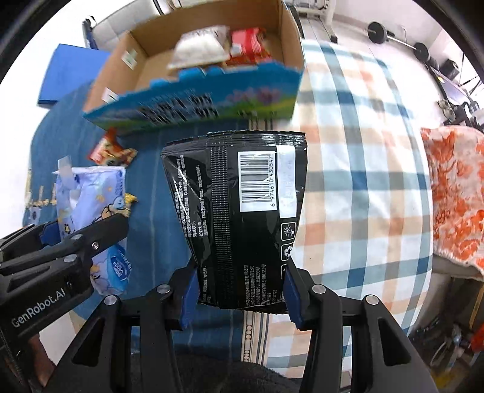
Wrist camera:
the black snack bag-the plaid sheet @ (363,239) closer to camera	black snack bag
the black snack bag span across (mm)	56
